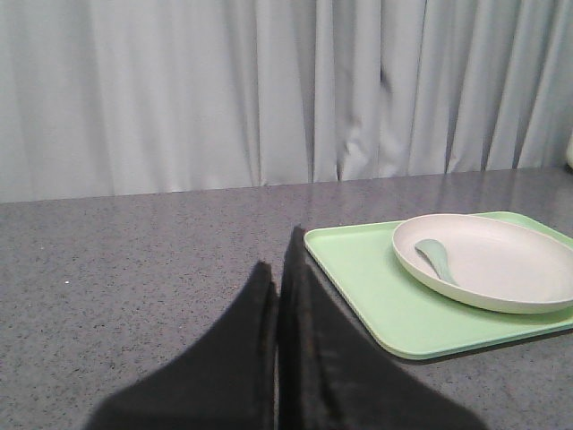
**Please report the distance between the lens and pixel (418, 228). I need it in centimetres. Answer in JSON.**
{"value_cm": 61.8}

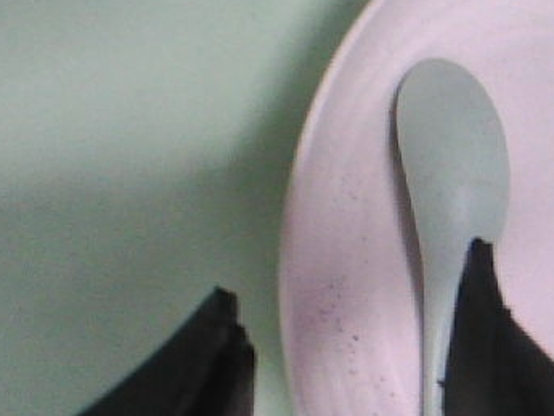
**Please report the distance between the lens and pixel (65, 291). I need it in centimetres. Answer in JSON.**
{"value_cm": 19.1}

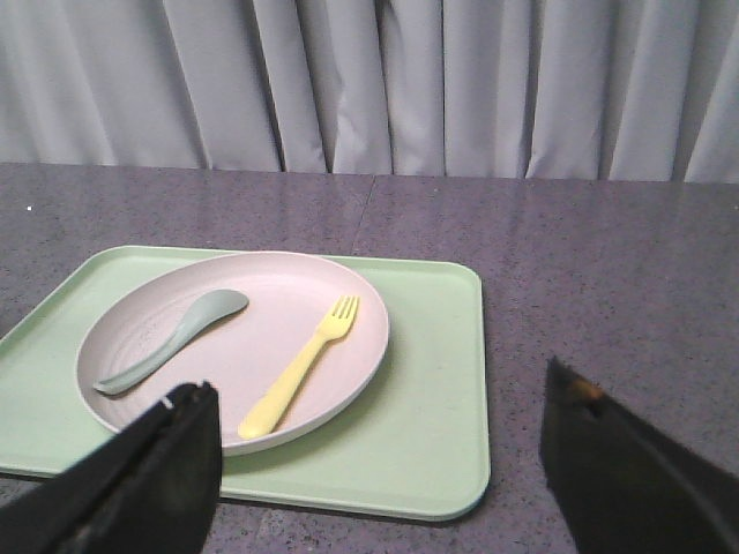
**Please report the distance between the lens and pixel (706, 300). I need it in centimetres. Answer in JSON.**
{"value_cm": 49.3}

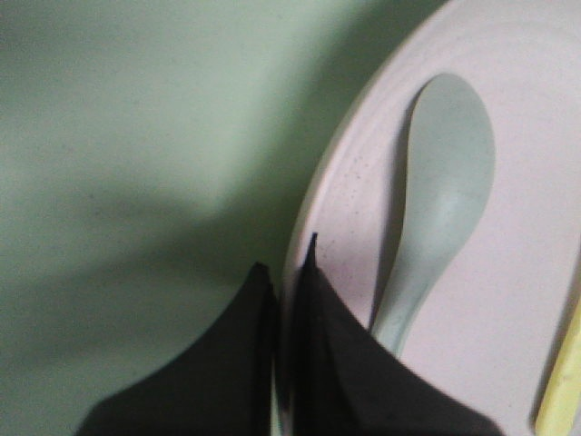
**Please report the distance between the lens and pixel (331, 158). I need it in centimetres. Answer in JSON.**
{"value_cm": 12.4}

